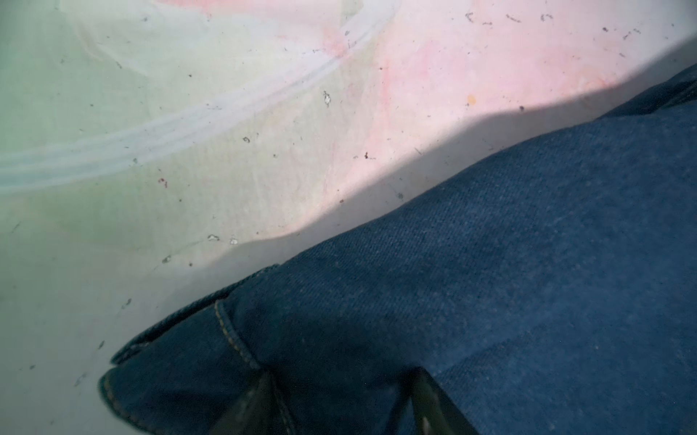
distance from camera to the point at x=550, y=361 (mm): 107
the point at x=575, y=88 depth from viewpoint (mm): 156
the point at x=125, y=347 camera range (mm): 97
distance camera to the point at x=235, y=222 (mm): 113
the point at x=453, y=29 or the point at x=546, y=252 nearer camera: point at x=546, y=252
